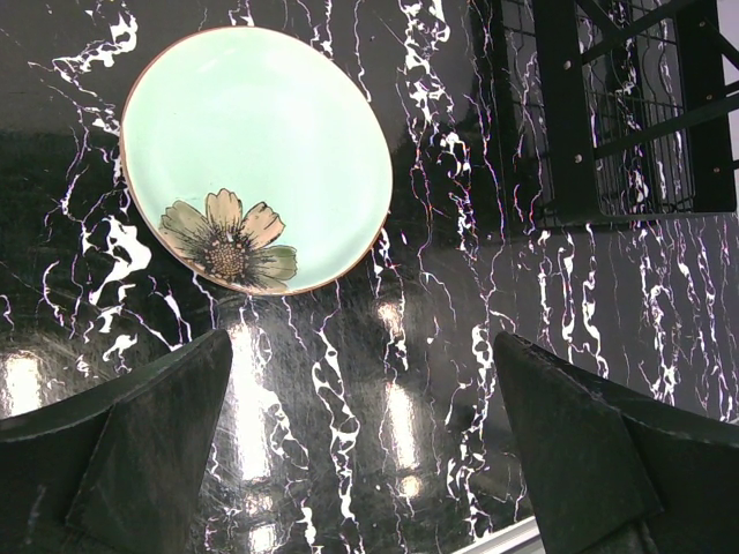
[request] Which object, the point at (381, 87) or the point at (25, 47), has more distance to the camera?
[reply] the point at (381, 87)
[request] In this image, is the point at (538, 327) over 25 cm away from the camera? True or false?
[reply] true
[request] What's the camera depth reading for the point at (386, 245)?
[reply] about 39.6 cm
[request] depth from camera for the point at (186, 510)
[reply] about 11.1 cm
